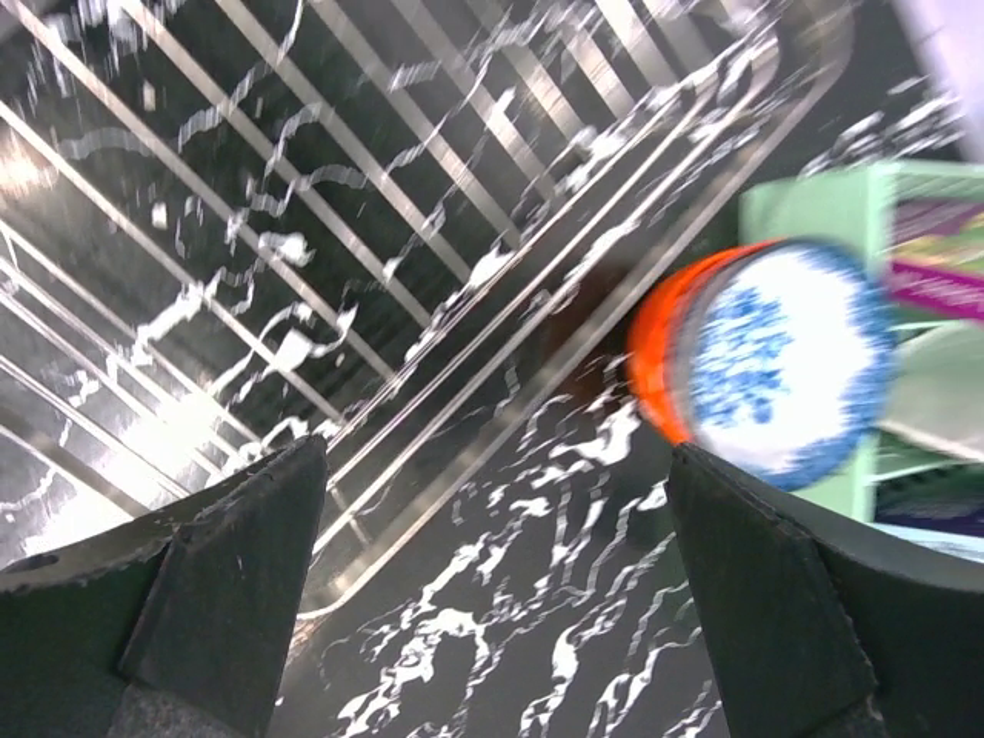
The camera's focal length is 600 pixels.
Should the TCP slide left or right to align with the dish rack at (846,206)? Use a full sentence.
Answer: Measured against the claw, the dish rack at (846,206) lies right.
Along the gripper's forward direction, how far do the fingertips have left to the dish rack at (846,206)? (in cm) Use a full sentence.
Answer: Along where the gripper points, the separation between its tips and the dish rack at (846,206) is 18.5 centimetres.
